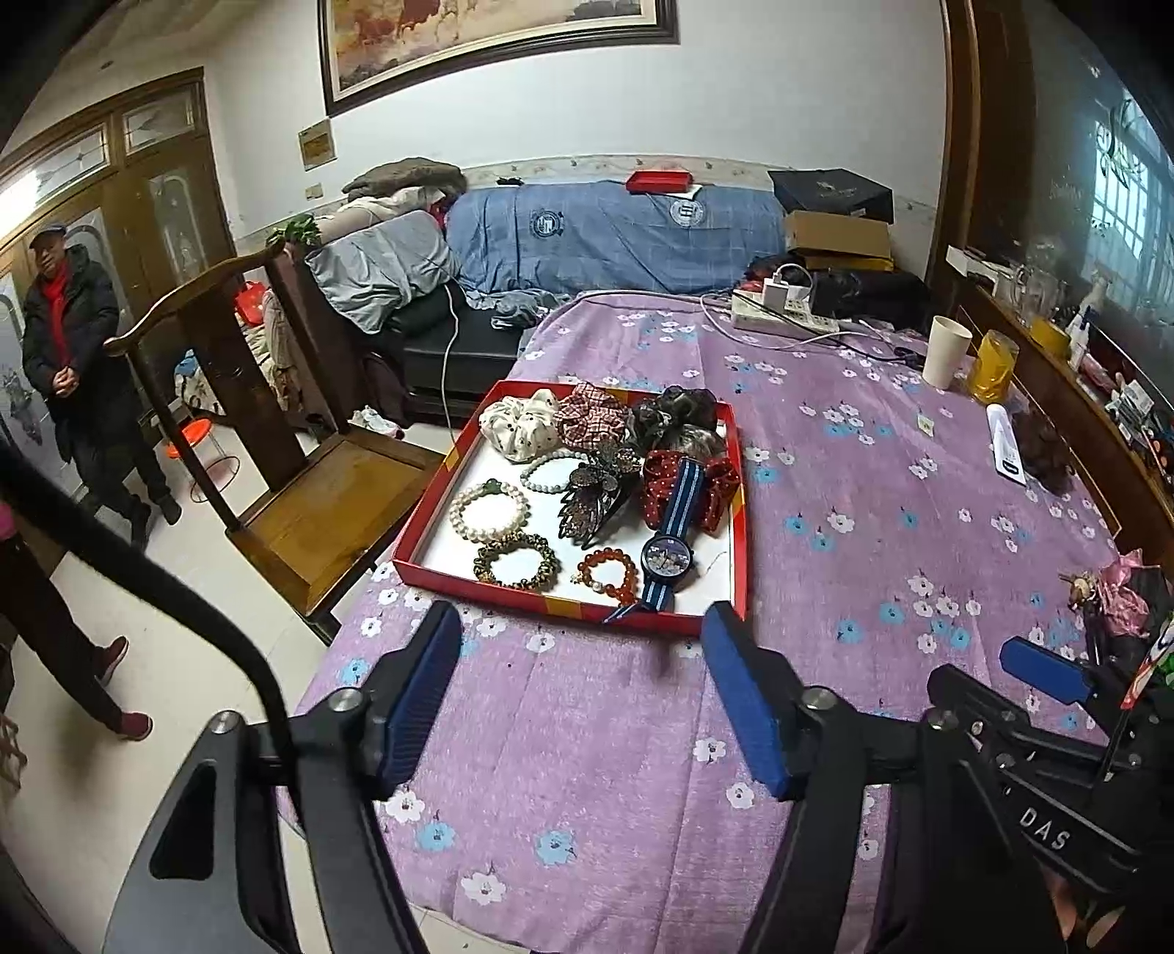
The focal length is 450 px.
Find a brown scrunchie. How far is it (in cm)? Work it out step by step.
Pixel: (588, 419)
Edges: (560, 405), (623, 437)
Apparent size = √((623 - 560)² + (437 - 405)²) = 71 px
Real size ≈ 7.0 cm
Distance from the camera = focal length × real size / apparent size = 450 × 7.0 / 71 = 44.4 cm
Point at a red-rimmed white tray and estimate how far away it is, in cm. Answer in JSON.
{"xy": [434, 538], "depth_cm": 37.1}
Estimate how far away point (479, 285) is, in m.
1.786
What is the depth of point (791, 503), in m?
0.398
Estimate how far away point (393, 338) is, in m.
1.530
